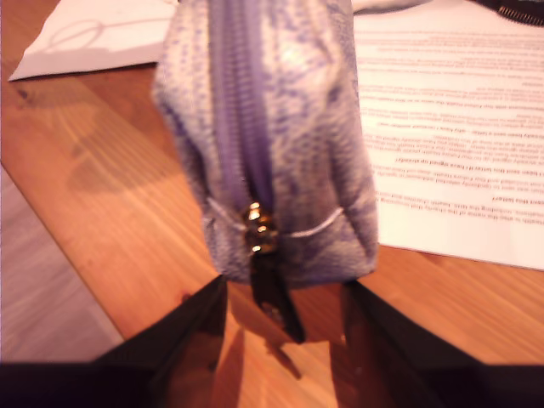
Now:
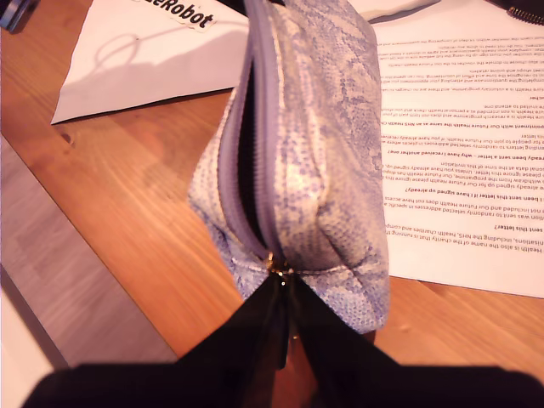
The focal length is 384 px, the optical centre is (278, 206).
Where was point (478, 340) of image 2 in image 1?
[479, 312]
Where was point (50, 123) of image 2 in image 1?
[7, 80]
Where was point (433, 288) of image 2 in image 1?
[429, 258]
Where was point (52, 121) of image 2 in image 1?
[9, 78]
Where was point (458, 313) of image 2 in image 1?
[456, 283]
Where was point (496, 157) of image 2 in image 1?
[491, 134]
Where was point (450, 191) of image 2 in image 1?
[444, 163]
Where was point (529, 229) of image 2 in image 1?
[529, 202]
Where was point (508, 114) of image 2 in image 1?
[501, 96]
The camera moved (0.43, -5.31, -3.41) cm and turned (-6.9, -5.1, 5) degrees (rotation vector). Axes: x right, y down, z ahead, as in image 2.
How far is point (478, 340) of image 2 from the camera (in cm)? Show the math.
In image 1: (479, 312)
Lens distortion: small
With the camera's turn undone = (479, 312) rotated by (6.9, 5.1, -5) degrees = (526, 248)
Shift in y = 248 − 340 = -92 px
Pixels from centre = 248 − 206 = 42 px
Depth = (focal length × move down − pixels from centre × move ahead) / shift = (384 × (-5.31) − 42 × (-3.41)) / (-92) = (-2039.04 − (-143.22)) / (-92) = -1895.82 / (-92) = 20.6 cm
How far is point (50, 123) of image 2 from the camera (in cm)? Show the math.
In image 1: (7, 80)
Lens distortion: small
With the camera's turn undone = (7, 80) rotated by (6.9, 5.1, -5) degrees = (34, 58)
Shift in y = 58 − 123 = -65 px
Pixels from centre = 58 − 206 = -148 px
Depth = (focal length × move down − pixels from centre × move ahead) / shift = (384 × (-5.31) − (-148) × (-3.41)) / (-65) = (-2039.04 − 504.68) / (-65) = -2543.72 / (-65) = 39.1 cm
